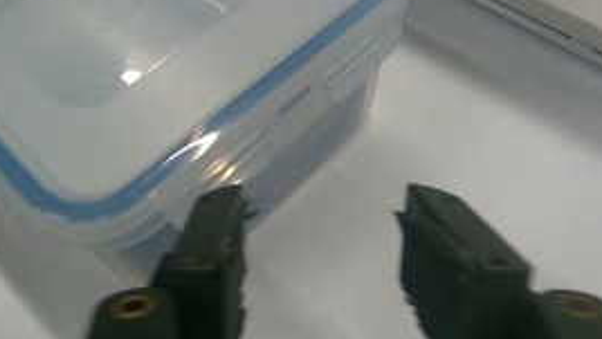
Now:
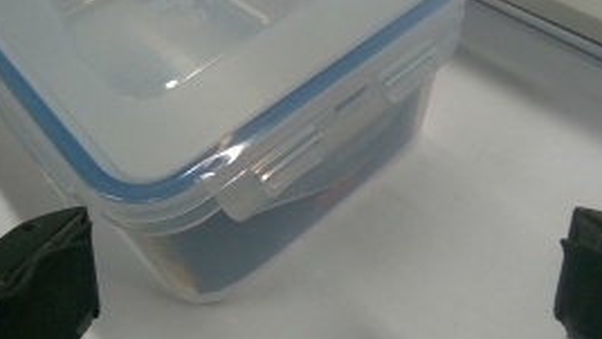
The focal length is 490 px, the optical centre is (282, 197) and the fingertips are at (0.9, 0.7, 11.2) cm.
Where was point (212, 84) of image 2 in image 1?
[155, 92]
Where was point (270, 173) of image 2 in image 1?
[218, 183]
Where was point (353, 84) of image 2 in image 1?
[296, 86]
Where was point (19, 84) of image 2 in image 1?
out of view
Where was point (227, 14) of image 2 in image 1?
[166, 16]
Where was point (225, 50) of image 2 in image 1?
[166, 55]
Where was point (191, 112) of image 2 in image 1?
[136, 124]
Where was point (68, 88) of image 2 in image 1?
[4, 102]
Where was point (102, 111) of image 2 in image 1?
[42, 125]
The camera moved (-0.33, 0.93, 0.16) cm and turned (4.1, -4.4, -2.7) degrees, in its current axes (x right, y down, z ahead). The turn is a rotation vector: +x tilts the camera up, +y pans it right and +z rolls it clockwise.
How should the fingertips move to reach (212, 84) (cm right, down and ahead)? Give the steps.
In image 1: (155, 92)
Lens distortion: small
Without the rotation = (155, 92) rotated by (-4.1, 4.4, 2.7) degrees = (200, 125)
Shift in y = 125 - 84 = 41 px
Pixels from centre = 125 - 197 = -72 px
Depth = (focal length * move down - pixels from centre * move ahead) / shift = (490 * 0.93 - (-72) * 0.16) / 41 = (455.7 - (-11.52)) / 41 = 467.22 / 41 = 11.4 cm
Right of the camera = (x - centre x) * depth / focal length = (212 - 282) * 11.4 / 490 = -1.6 cm
Down from the camera = (y - centre y) * depth / focal length = (84 - 197) * 11.4 / 490 = -2.6 cm
From the fingertips = (right, down, depth) - fingertips = (-1.6, -2.6, 11.4) - (0.9, 0.7, 11.2) = (-2.5, -3.3, 0.2) cm
Is that point where the fingertips would close? no
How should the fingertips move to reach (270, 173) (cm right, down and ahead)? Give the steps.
In image 1: (218, 183)
Lens distortion: small
Without the rotation = (218, 183) rotated by (-4.1, 4.4, 2.7) degrees = (256, 216)
Shift in y = 216 - 173 = 43 px
Pixels from centre = 216 - 197 = 19 px
Depth = (focal length * move down - pixels from centre * move ahead) / shift = (490 * 0.93 - 19 * 0.16) / 43 = (455.7 - 3.04) / 43 = 452.66 / 43 = 10.5 cm
Right of the camera = (x - centre x) * depth / focal length = (270 - 282) * 10.5 / 490 = -0.3 cm
Down from the camera = (y - centre y) * depth / focal length = (173 - 197) * 10.5 / 490 = -0.5 cm
From the fingertips = (right, down, depth) - fingertips = (-0.3, -0.5, 10.5) - (0.9, 0.7, 11.2) = (-1.2, -1.2, -0.7) cm
Is that point where the fingertips would close? maybe
